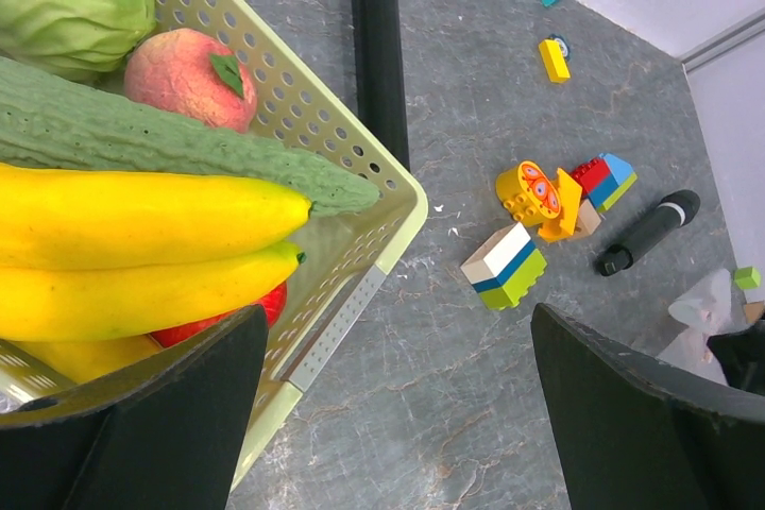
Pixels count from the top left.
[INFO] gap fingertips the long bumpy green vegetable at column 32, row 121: 16.2 centimeters
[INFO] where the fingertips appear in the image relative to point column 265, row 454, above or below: Above
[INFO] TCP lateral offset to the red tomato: Left: 6.5 centimeters
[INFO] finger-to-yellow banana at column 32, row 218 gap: 12.6 centimeters
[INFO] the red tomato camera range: 24.3 centimeters
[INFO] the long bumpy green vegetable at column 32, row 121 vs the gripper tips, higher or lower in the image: Higher
